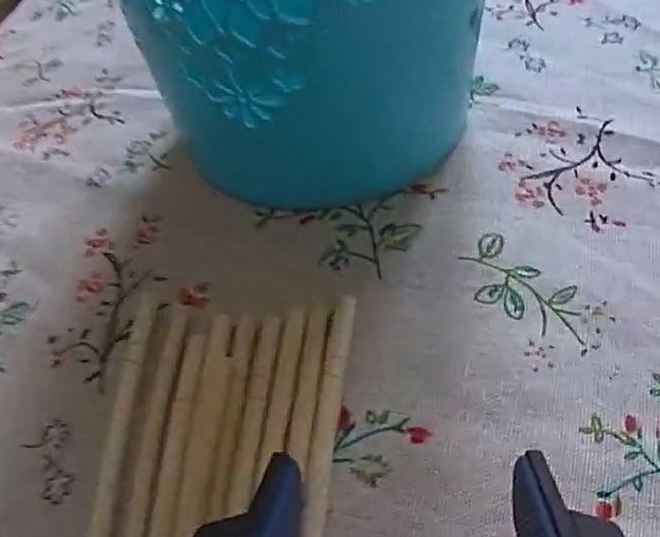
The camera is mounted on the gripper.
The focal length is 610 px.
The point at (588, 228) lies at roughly 17.1 centimetres from the camera.
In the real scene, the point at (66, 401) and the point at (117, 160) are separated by 9.6 centimetres, point to point.
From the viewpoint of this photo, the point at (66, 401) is 15.6 centimetres away.
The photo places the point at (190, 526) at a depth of 13.0 centimetres.
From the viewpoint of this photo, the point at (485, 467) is 13.1 centimetres away.
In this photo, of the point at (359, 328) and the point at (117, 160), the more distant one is the point at (117, 160).
